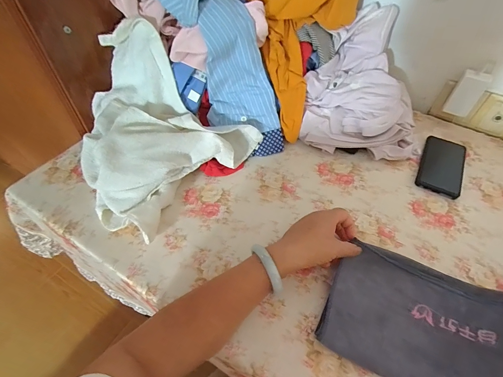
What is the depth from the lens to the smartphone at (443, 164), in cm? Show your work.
Edges: (451, 141), (436, 193)
Real size parallel to the image plane: about 10.7 cm
Size in pixels = sqrt((451 - 436)^2 + (193 - 141)^2) = 54 px
Focal length: about 280 px
Depth = focal length * real size / size in pixels = 280 * 10.7 / 54 = 55.5 cm
